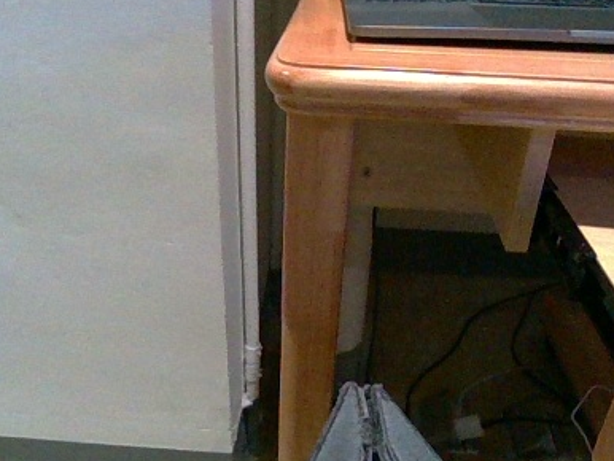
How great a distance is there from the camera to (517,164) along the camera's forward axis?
36.3 centimetres

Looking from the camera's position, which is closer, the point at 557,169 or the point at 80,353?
the point at 557,169

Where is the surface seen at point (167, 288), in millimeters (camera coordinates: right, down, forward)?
(-173, 73, 786)

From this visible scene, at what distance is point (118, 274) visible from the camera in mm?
777

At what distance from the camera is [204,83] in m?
0.670

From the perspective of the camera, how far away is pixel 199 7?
63.5 centimetres

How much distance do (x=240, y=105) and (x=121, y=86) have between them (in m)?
0.129

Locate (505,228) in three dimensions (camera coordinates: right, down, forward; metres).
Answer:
(0.120, -0.001, 0.385)

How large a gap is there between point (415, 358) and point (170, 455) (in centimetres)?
53.1

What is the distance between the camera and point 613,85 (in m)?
0.324

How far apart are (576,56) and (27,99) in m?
0.547

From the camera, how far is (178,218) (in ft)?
2.432

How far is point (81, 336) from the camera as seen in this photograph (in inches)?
32.45

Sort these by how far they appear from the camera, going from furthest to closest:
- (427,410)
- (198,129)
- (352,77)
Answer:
1. (427,410)
2. (198,129)
3. (352,77)

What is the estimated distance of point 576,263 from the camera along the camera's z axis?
32.3 cm

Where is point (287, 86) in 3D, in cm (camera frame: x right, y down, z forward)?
(-1.0, -7.5, 33.7)

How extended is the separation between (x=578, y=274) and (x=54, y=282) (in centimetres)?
64.9

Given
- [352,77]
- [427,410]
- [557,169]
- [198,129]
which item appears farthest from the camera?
[427,410]

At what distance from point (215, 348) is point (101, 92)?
35.1cm

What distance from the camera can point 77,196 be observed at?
2.391 ft

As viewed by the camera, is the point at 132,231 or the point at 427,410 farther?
the point at 427,410

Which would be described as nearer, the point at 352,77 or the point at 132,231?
the point at 352,77

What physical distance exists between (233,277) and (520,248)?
47.0 cm
